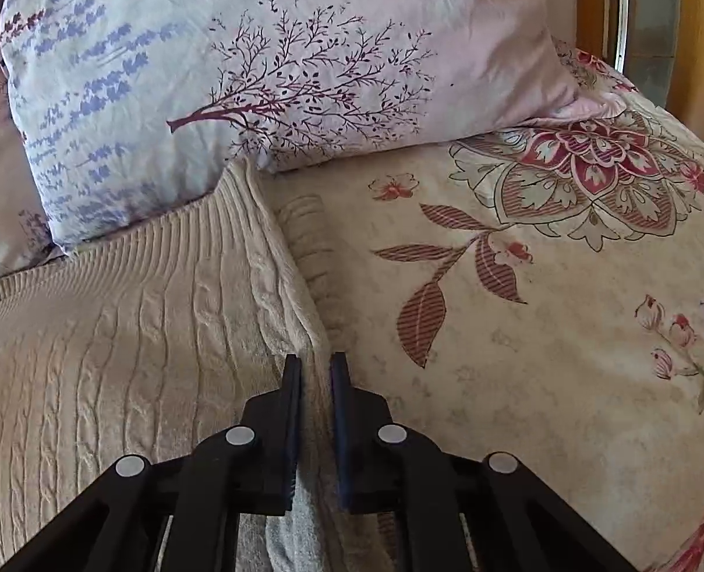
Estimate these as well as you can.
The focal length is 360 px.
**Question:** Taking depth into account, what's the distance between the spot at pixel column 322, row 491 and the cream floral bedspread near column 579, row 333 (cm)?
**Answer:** 11.3 centimetres.

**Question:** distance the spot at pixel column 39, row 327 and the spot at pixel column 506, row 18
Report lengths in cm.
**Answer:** 33.5 centimetres.

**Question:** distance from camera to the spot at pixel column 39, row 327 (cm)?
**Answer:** 16.1 centimetres.

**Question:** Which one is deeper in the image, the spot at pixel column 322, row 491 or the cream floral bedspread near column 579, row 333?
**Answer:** The cream floral bedspread near column 579, row 333.

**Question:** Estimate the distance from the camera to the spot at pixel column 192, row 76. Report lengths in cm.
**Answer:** 14.5 centimetres.

